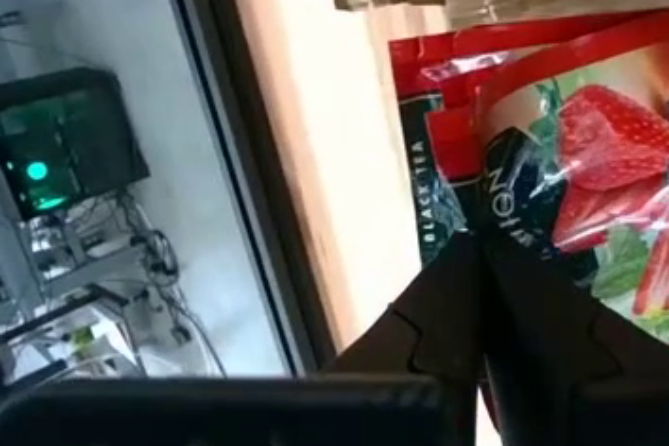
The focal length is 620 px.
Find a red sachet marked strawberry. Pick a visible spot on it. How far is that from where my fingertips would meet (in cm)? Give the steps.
Where the fingertips would meet: at (483, 261), depth ≈ 11.0 cm
Red sachet marked strawberry: at (618, 140), depth ≈ 10.8 cm
Forward = object depth - fingertip depth = 10.8 - 11.0 = -0.2 cm
Right of the fingertips ≈ 2.4 cm
Down from the fingertips ≈ -2.2 cm
Distance = sqrt(forward^2 + right^2 + down^2) = sqrt((-0.2)^2 + 2.4^2 + (-2.2)^2) = 3.3 cm
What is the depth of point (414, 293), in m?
0.079
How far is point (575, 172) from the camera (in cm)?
10.8
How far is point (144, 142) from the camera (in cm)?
227.7
